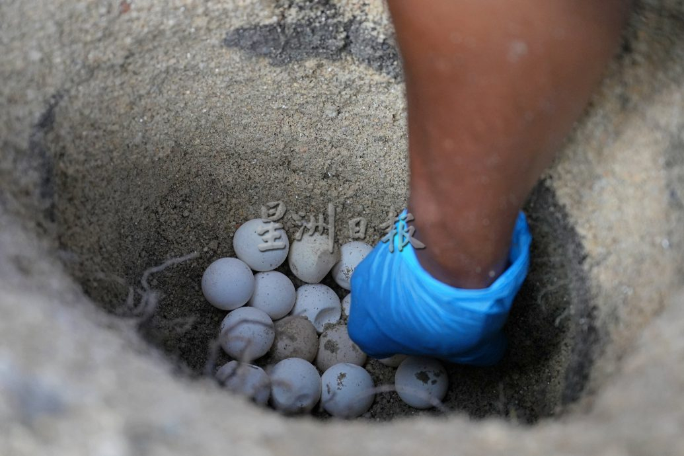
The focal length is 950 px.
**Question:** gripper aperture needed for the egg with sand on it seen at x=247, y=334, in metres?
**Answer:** 0.04 m

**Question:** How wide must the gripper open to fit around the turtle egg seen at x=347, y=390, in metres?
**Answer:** 0.04 m

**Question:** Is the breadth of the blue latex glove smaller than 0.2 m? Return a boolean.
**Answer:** true

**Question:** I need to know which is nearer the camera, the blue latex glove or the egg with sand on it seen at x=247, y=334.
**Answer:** the blue latex glove

